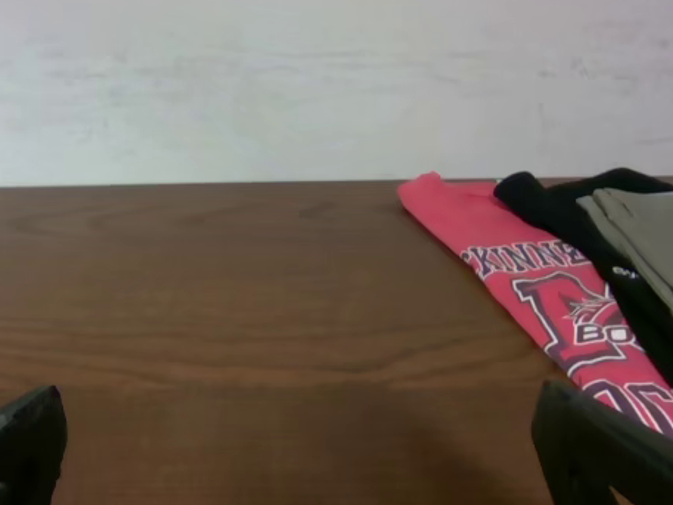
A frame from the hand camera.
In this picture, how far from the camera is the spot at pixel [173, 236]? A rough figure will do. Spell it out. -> forty-nine centimetres
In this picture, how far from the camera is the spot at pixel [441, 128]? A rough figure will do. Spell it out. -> fifty-eight centimetres
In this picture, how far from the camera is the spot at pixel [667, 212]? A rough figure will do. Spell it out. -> forty-seven centimetres
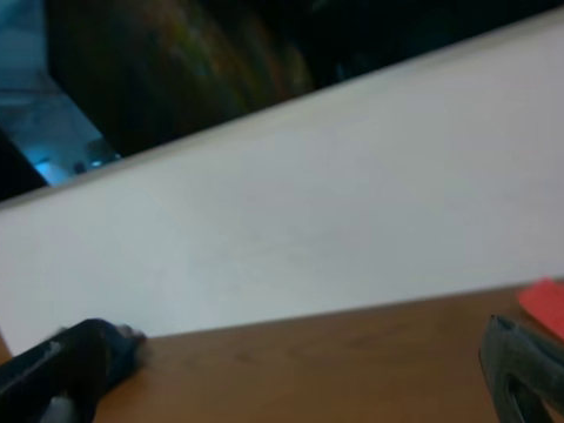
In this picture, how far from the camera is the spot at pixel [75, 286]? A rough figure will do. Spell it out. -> eighty-six centimetres
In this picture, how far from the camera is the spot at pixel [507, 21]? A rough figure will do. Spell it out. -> fifty-one centimetres
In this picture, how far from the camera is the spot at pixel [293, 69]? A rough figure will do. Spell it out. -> sixty-three centimetres
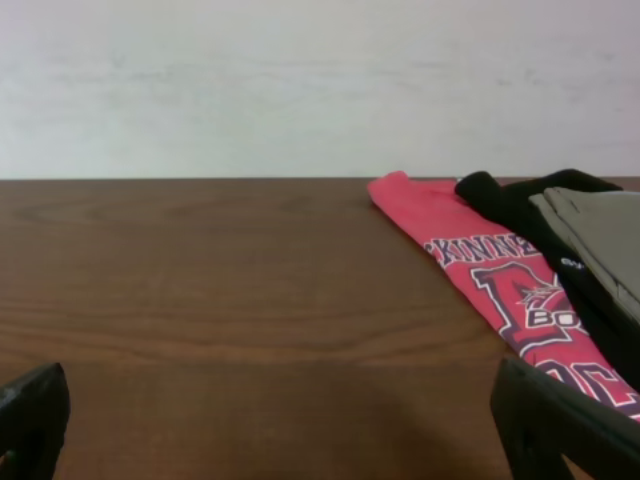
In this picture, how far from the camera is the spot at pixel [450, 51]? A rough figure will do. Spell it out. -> fifty-three centimetres
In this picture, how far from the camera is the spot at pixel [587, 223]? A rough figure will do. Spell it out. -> forty-five centimetres
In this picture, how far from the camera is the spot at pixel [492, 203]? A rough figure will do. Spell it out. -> fifty centimetres
